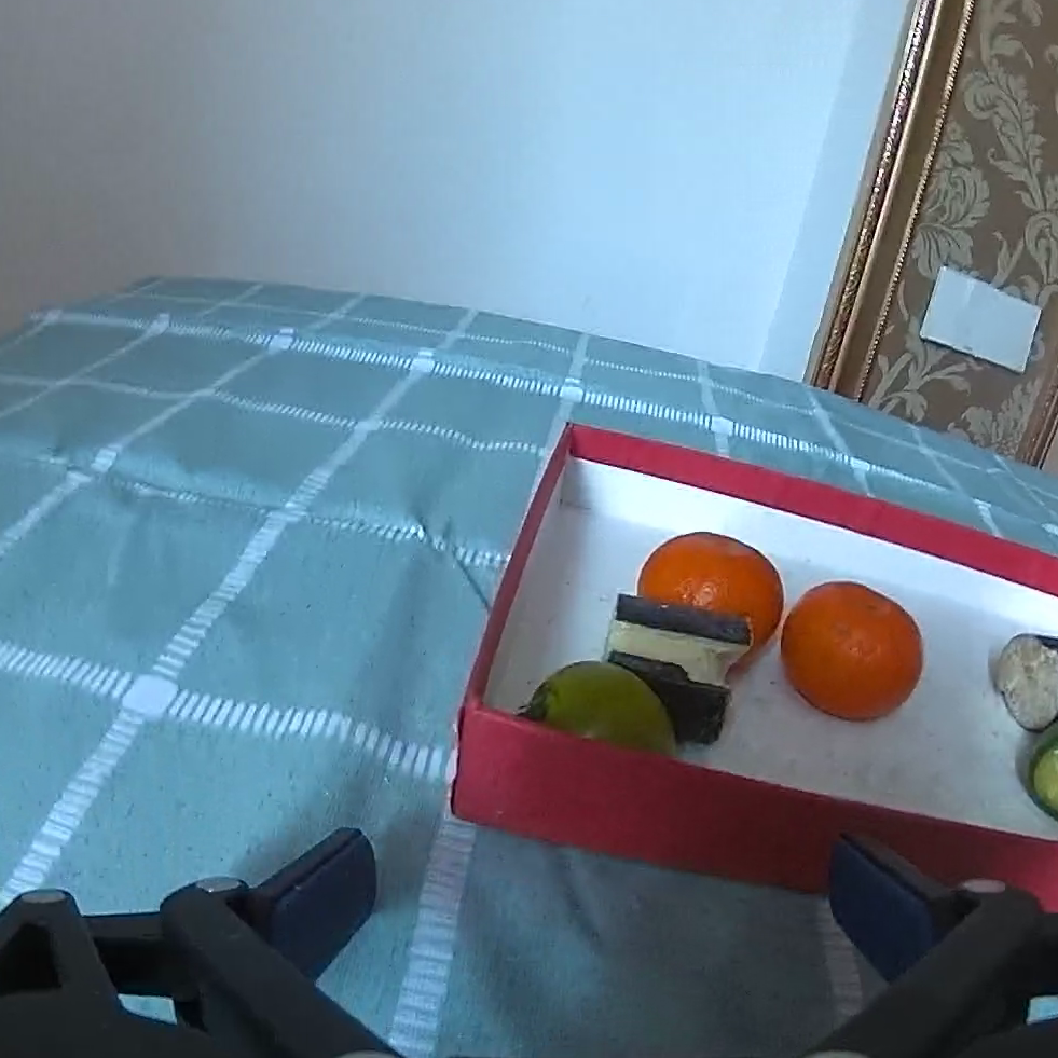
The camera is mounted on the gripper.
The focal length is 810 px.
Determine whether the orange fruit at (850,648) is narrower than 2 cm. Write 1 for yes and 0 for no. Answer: 0
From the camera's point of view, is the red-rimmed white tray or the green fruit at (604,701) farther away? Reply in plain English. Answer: The more distant is the red-rimmed white tray.
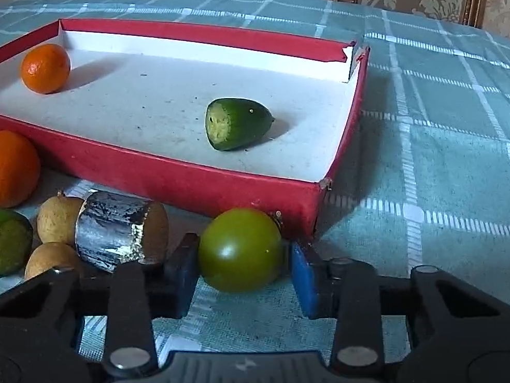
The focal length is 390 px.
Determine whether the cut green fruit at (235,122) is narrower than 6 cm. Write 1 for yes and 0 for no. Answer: 1
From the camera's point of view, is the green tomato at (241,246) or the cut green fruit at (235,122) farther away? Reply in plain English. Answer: The more distant is the cut green fruit.
